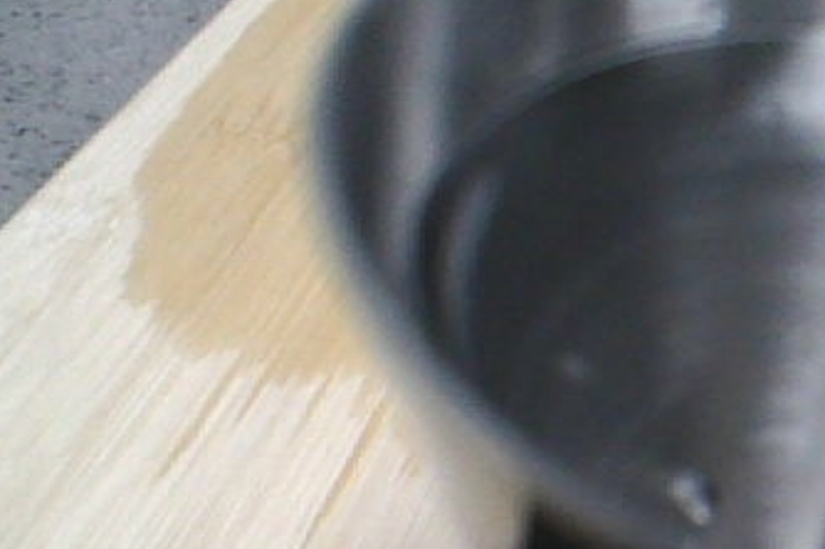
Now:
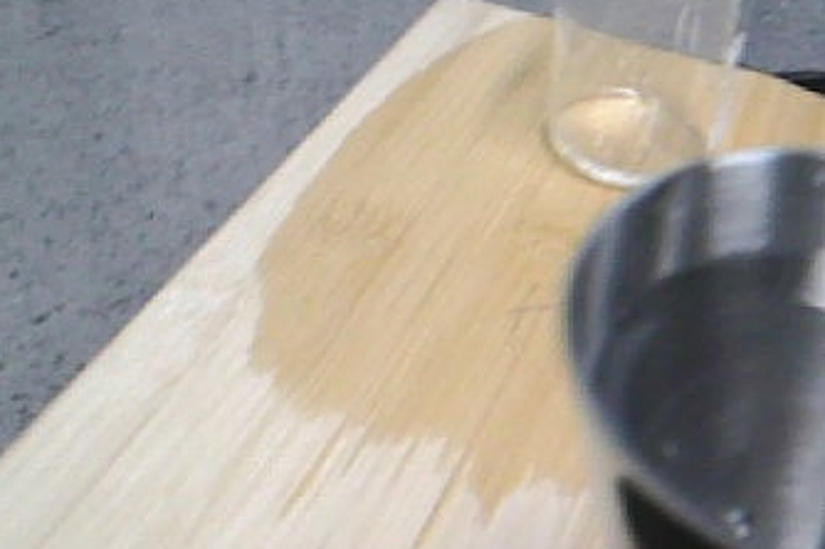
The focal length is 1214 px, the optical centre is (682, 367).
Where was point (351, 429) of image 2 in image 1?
[248, 367]
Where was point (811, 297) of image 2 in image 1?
[805, 104]
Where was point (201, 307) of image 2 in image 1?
[66, 231]
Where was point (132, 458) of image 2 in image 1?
out of view
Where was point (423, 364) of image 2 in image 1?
[338, 288]
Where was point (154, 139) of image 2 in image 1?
[27, 45]
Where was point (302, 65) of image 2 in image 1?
out of view
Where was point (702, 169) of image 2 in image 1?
out of view
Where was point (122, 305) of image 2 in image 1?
out of view
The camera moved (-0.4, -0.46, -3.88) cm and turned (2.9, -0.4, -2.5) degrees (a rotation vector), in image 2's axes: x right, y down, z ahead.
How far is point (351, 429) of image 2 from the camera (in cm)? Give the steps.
Match in image 1: (248, 367)
Lens distortion: small
Corrected for the turn = (248, 367) rotated by (-2.9, 0.4, 2.5) degrees = (256, 410)
Disparity in x = 256 - 351 = -95 px
Pixels from centre = 256 - 682 = -426 px
Depth = (focal length * move right - pixels from centre * move ahead) / disparity = (1214 * (-0.4) - (-426) * (-3.88)) / (-95) = (-485.6 - 1652.88) / (-95) = -2138.48 / (-95) = 22.5 cm
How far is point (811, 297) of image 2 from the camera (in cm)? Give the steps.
Match in image 1: (805, 104)
Lens distortion: small
Corrected for the turn = (805, 104) rotated by (-2.9, 0.4, 2.5) degrees = (822, 173)
Disparity in y = 173 - 297 = -124 px
Pixels from centre = 173 - 367 = -194 px
Depth = (focal length * move down - pixels from centre * move ahead) / disparity = (1214 * (-0.46) - (-194) * (-3.88)) / (-124) = (-558.44 - 752.72) / (-124) = -1311.16 / (-124) = 10.6 cm
